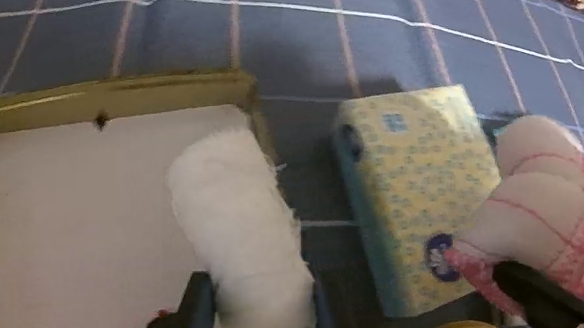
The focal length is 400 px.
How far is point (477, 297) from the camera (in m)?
0.248
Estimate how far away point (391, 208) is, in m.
0.206
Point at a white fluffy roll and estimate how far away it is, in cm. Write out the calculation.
Location: (233, 213)
Endpoints: (209, 272), (299, 235)
Size in pixels = sqrt((299 - 209)^2 + (272 - 235)^2) = 97 px
Real size: about 3.0 cm
Depth = focal length * real size / size in pixels = 400 * 3.0 / 97 = 12.4 cm
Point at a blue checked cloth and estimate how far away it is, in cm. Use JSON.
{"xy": [324, 25], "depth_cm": 31.3}
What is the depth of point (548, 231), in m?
0.120
